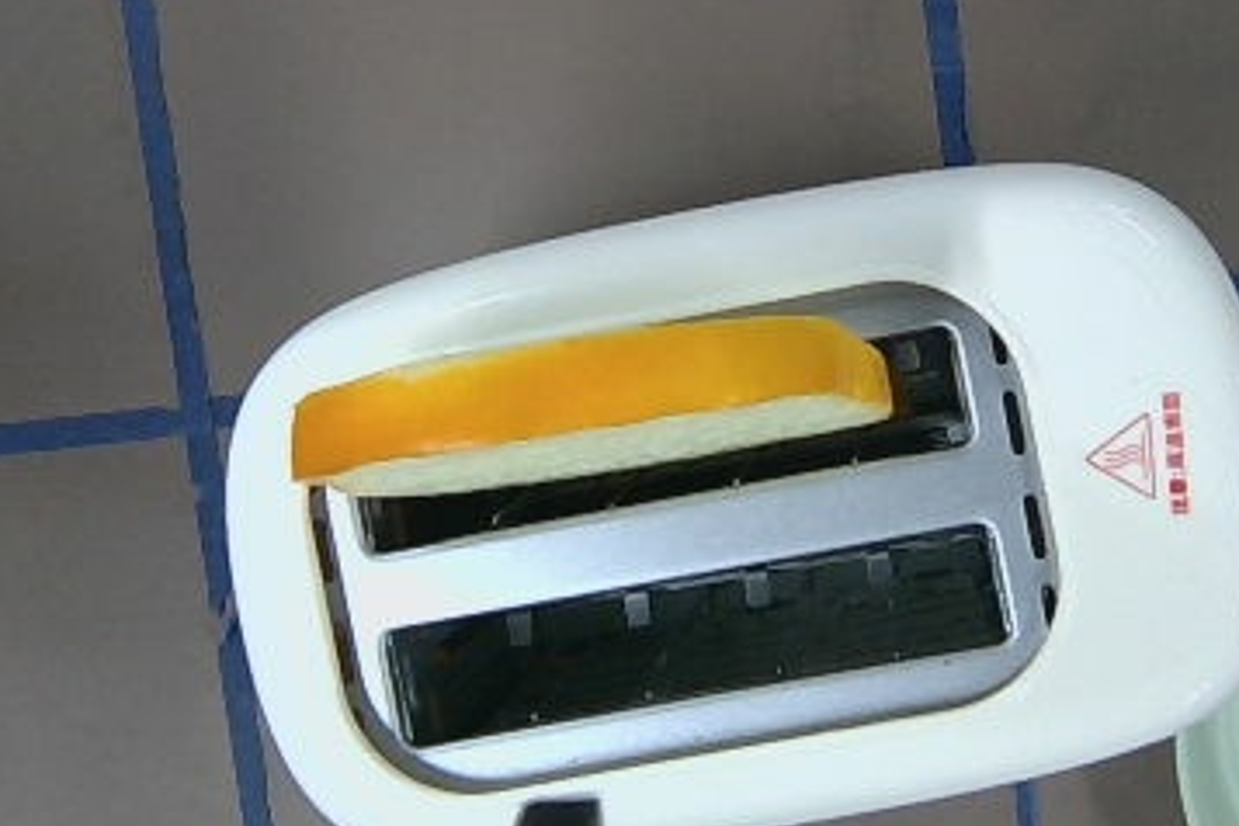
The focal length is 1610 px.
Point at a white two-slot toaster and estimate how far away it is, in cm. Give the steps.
Position in the image: (987, 588)
Edge pixels: (698, 214), (813, 818)
Size in the image = √((813 - 698)² + (818 - 214)²) = 615 px
Real size ≈ 12.6 cm
Depth = focal length × real size / size in the image = 1610 × 12.6 / 615 = 33.0 cm
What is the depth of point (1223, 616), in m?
0.32
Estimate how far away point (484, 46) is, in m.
0.48
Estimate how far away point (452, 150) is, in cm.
48.8
